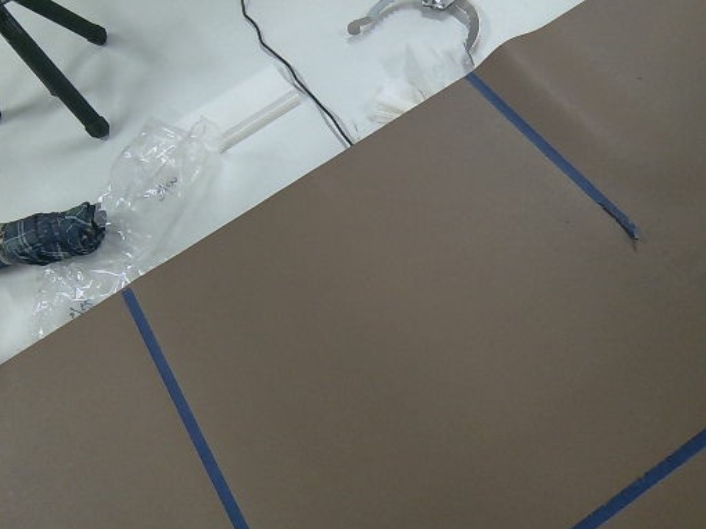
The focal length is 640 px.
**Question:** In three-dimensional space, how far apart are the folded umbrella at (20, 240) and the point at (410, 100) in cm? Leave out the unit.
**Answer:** 48.0

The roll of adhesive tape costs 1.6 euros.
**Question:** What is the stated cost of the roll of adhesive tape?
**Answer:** 1.6 euros

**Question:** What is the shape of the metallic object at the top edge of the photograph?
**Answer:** Curved, like an arc

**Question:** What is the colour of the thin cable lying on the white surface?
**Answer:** The thin cable is black.

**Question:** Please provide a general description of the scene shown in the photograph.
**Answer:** A large brown sheet marked with strips of tape covers much of a white surface. Along the uncovered part lie a crumpled clear plastic bag, a bundle of dark plaid fabric, a thin cable and a curved metallic object. Black legs resembling those of a stand are visible in the upper left corner.

